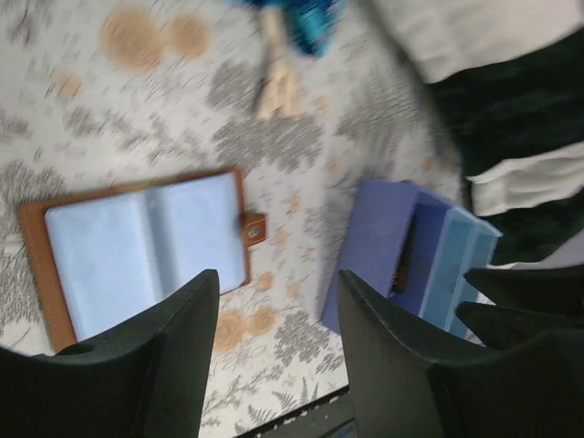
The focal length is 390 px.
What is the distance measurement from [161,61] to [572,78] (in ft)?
1.226

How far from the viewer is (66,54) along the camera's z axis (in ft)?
0.752

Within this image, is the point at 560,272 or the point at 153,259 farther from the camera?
the point at 560,272

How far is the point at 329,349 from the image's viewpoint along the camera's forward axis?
450mm

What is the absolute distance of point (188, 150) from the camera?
0.957 ft

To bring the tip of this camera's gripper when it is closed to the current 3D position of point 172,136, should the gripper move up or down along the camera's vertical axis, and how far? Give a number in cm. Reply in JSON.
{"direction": "up", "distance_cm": 8.0}

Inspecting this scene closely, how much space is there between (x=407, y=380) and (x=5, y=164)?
24.6 centimetres

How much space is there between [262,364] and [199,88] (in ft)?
0.849

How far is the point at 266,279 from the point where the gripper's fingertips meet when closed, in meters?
0.222

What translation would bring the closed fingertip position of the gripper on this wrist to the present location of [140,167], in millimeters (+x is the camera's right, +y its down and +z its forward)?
(-100, -56, 121)

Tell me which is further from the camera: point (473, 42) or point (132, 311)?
point (473, 42)

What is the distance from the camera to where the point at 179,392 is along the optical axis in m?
0.088

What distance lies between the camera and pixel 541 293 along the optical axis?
1.098 ft

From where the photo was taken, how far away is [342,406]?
48.5 cm

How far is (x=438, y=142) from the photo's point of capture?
52.6 centimetres

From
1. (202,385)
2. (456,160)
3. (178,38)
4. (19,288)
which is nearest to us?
(202,385)

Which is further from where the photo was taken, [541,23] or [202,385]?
[541,23]

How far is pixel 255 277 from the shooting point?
35.6cm

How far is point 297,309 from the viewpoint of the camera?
402 millimetres

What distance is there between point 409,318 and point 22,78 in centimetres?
24.1

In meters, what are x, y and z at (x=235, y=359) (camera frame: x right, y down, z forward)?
(-0.052, 0.130, 0.359)

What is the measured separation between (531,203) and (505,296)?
0.844 feet

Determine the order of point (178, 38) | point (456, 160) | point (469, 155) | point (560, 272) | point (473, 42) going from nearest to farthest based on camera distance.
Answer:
point (178, 38) → point (560, 272) → point (473, 42) → point (469, 155) → point (456, 160)

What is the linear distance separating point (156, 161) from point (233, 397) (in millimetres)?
230

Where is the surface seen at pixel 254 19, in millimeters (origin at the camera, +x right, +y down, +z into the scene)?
(-30, -157, 309)

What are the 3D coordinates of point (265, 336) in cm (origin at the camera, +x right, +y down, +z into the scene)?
(-2.6, 11.3, 37.7)

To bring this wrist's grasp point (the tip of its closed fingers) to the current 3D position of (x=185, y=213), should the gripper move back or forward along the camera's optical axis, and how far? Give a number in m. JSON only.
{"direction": "forward", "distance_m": 0.136}
